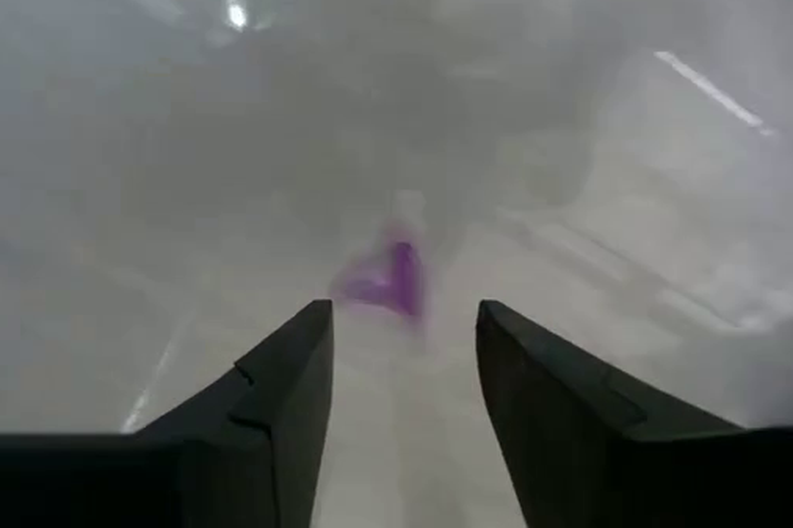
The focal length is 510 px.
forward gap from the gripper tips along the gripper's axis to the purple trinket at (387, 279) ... 0.8 inches
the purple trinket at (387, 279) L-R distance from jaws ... left 0.2 inches
